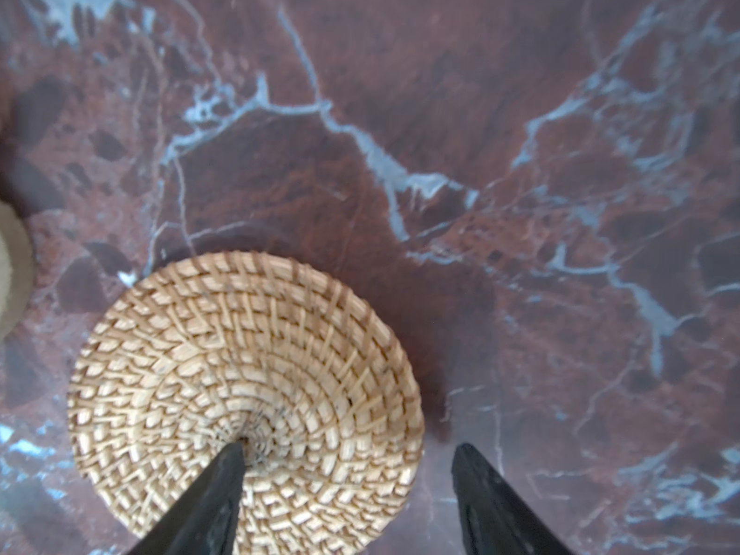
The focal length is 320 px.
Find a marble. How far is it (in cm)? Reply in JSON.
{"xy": [534, 167], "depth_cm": 8.2}
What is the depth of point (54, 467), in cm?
10.5
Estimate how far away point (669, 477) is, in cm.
10.4
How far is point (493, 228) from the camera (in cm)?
8.6
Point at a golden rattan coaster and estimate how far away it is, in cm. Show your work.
Pixel: (239, 346)
Endpoints: (73, 373), (423, 432)
Size in pixels = √((423 - 73)² + (432 - 373)²) = 355 px
True size ≈ 10.2 cm
Depth = focal length × true size / size in pixels = 320 × 10.2 / 355 = 9.2 cm
